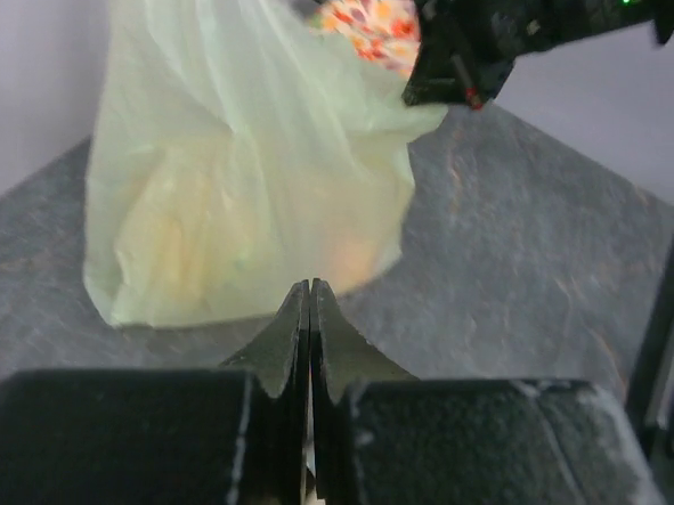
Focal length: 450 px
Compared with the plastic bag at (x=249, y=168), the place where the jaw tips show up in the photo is lower.
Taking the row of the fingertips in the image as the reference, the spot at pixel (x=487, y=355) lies below it.
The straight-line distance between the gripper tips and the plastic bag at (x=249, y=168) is 0.23 meters.
